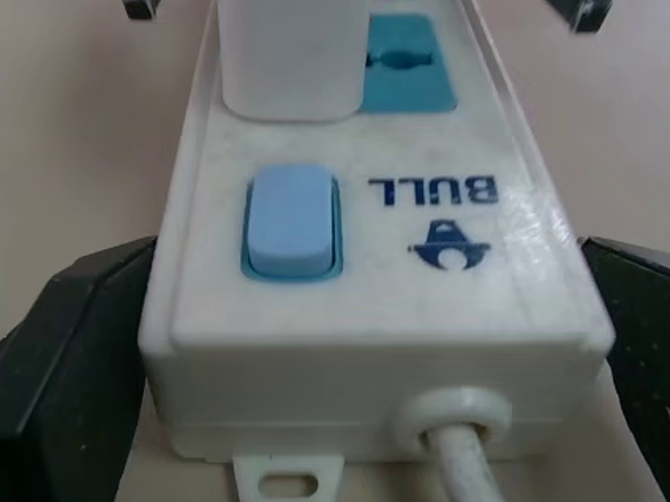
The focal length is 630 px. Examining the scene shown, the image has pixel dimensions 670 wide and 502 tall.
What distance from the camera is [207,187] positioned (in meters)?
0.09

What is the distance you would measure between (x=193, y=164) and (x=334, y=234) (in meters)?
0.03

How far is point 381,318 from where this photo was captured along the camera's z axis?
7.9 centimetres

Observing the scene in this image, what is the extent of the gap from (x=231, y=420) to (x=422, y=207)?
4.1cm

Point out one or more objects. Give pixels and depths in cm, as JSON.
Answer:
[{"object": "blue switch", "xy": [289, 221], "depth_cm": 8.5}]

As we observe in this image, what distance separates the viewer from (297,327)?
0.255ft

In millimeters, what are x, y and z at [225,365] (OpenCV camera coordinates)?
(-14, 14, 79)

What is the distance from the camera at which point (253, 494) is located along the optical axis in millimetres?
94

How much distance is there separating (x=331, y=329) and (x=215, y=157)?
3.7cm

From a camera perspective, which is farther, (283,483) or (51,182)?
(51,182)

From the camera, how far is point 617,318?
0.09 meters

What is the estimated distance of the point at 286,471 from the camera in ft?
0.31

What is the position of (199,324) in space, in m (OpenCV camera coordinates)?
(-0.017, 0.009, 0.076)

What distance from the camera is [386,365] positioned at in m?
0.08

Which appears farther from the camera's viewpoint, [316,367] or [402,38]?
[402,38]

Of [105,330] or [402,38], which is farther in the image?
[402,38]

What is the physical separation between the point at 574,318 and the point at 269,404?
41 millimetres

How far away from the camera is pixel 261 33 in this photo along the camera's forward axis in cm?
9.5
